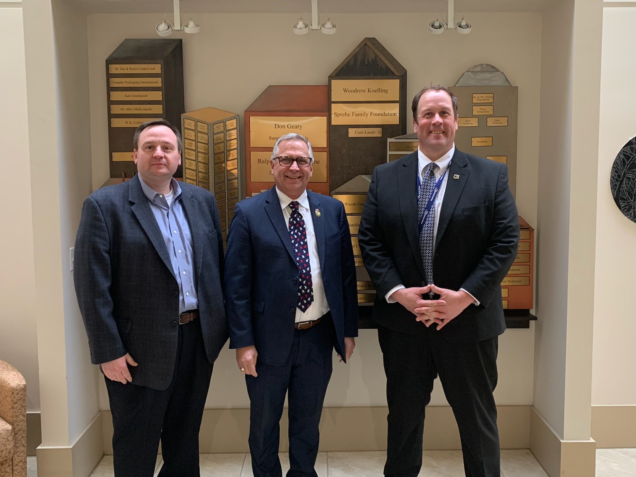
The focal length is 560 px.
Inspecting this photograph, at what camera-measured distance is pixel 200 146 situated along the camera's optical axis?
3.10m

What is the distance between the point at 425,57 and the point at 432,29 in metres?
0.26

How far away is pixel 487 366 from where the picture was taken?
8.12 feet

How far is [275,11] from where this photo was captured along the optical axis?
310 centimetres

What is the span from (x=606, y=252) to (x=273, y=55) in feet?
7.53

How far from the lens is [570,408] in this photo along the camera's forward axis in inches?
113

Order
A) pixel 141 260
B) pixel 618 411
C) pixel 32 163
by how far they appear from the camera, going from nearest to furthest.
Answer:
pixel 141 260 < pixel 32 163 < pixel 618 411

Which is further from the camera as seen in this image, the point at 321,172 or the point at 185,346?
the point at 321,172

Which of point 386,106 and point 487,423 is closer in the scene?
point 487,423

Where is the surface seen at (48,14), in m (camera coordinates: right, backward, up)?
(-1.29, -2.69, 1.07)

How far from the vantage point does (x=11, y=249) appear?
11.1 feet

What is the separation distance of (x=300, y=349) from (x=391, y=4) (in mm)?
1899

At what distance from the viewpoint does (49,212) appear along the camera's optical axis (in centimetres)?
278

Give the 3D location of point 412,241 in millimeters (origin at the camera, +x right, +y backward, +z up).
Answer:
(411, -2419, -11)

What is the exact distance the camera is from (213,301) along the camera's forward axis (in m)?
2.44

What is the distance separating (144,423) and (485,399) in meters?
1.47

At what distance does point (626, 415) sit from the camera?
133 inches

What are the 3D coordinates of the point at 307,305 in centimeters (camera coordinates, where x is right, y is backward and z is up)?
(-5, -250, -30)

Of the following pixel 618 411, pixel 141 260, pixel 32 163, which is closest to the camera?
pixel 141 260

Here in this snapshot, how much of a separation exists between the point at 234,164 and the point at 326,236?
89 centimetres

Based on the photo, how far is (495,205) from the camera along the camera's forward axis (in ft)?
7.89

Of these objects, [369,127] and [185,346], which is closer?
[185,346]

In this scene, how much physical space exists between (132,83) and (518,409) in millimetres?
2894
